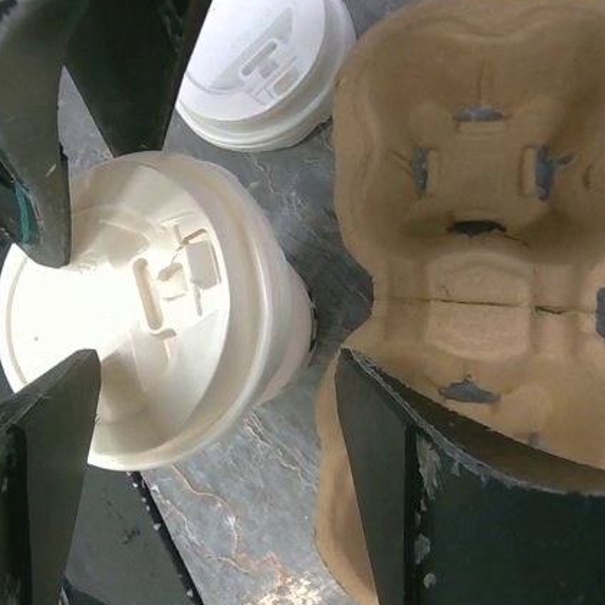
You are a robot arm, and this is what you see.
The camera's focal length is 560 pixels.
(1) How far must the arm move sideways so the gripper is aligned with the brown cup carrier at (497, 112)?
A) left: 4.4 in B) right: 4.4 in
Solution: B
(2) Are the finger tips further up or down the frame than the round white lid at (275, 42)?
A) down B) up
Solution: A
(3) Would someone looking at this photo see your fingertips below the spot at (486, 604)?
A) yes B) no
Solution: B
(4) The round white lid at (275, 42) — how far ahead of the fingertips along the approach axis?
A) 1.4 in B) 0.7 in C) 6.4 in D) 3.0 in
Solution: C
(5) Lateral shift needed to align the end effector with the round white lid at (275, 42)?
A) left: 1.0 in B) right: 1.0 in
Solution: B
